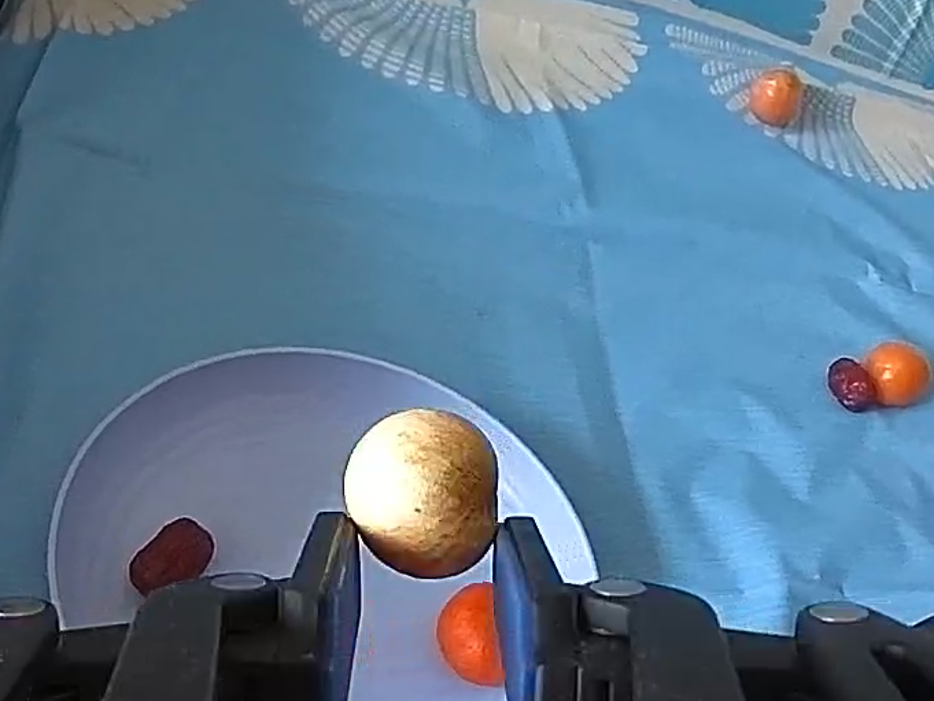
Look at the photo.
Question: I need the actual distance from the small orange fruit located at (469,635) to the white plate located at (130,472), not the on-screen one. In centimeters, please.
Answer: 13.6

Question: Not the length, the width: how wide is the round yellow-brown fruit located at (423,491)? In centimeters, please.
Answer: 2.3

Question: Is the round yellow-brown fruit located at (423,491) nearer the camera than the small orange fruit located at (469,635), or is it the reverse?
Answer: round yellow-brown fruit

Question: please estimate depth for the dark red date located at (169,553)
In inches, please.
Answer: 13.4

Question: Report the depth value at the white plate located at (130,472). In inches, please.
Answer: 14.2

